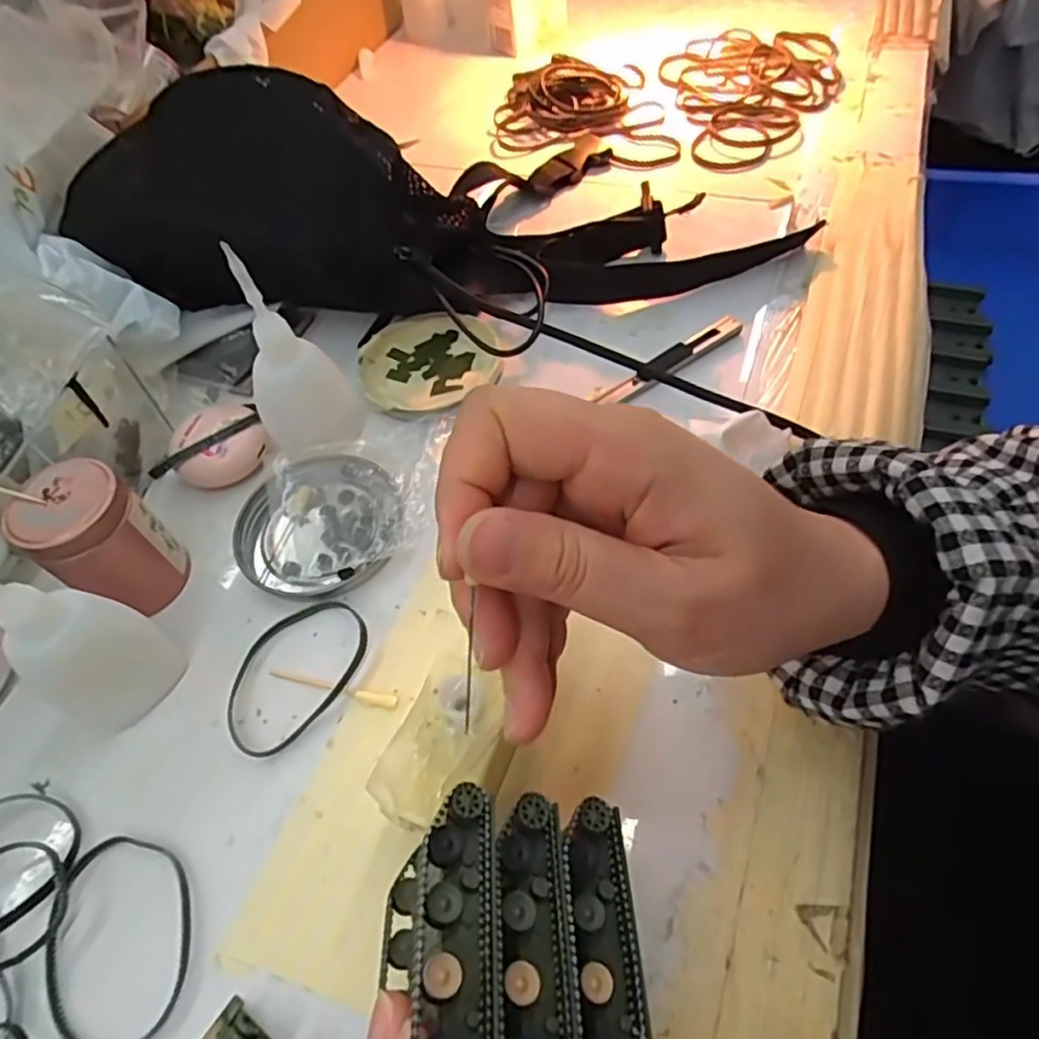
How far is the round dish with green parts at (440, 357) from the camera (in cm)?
37.9
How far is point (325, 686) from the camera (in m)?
0.28
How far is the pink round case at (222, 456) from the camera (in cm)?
34.5
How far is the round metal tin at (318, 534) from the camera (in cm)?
32.2
